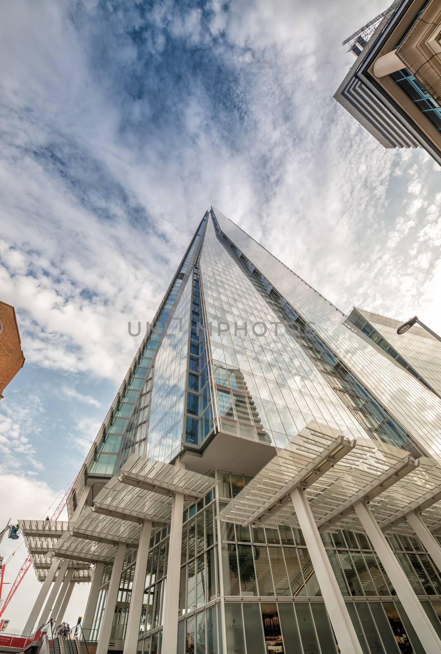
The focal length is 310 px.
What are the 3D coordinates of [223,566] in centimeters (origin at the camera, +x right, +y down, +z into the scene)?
(17, 1453, 1900)

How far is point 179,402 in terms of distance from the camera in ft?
91.5

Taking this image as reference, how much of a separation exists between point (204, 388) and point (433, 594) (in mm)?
23961

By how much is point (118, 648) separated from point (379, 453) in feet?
90.1

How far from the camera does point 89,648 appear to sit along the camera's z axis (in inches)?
975

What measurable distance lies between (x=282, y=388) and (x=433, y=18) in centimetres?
2608

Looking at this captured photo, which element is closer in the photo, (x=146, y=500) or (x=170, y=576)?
(x=170, y=576)

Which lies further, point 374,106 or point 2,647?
point 374,106

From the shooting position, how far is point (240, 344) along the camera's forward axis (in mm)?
33375

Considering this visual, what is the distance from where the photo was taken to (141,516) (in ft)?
75.2

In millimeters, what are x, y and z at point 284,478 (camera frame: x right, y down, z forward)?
(3525, 8318, 17188)

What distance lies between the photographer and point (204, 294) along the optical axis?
4394cm

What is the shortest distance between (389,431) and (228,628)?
118 ft

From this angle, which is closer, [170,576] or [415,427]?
[170,576]

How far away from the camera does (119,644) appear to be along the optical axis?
2625cm

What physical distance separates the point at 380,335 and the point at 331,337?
1294 cm

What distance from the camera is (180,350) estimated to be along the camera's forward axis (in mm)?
35531

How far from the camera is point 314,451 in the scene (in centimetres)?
1623

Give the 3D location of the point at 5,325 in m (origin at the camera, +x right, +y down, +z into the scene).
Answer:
(-21.30, -0.10, 30.94)

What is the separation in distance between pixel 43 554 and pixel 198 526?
2552cm

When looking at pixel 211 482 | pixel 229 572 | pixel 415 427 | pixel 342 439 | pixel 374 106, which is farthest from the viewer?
pixel 415 427

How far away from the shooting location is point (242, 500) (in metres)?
18.2

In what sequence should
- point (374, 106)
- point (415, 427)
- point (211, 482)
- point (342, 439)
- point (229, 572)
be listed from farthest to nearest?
1. point (415, 427)
2. point (374, 106)
3. point (211, 482)
4. point (229, 572)
5. point (342, 439)
